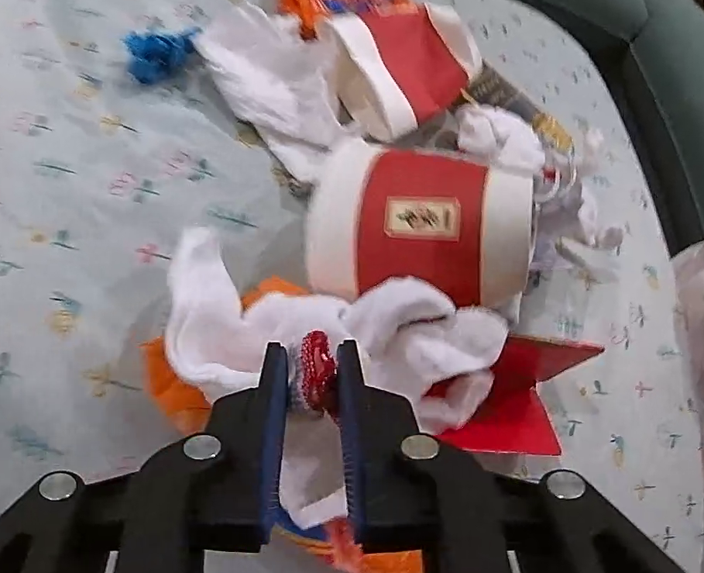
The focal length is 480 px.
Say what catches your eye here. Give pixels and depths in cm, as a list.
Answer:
- crumpled white wrapper [387, 326]: 16.3 cm
- flat red card [511, 395]: 21.5 cm
- blue scrap [155, 50]: 22.6 cm

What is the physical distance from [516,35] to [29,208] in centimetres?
41.1

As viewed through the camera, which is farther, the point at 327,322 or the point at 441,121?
the point at 441,121

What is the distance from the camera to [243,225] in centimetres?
22.2

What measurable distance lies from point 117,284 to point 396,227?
0.399ft

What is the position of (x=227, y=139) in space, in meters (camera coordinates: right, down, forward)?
(-0.066, -0.077, 0.238)

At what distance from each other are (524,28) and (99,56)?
1.234 feet

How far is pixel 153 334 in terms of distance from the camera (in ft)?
0.616

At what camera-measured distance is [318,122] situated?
9.71 inches

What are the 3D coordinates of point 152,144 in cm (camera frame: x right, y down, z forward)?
(-10.2, -7.2, 22.3)

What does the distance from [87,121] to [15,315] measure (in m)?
0.113

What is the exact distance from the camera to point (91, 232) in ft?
0.641

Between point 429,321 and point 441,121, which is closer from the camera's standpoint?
point 429,321

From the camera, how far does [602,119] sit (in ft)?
1.190

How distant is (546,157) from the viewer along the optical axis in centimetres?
23.7

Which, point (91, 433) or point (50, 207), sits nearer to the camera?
point (91, 433)

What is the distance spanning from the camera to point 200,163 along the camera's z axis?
8.97 inches

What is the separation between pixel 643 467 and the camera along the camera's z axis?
0.236 meters
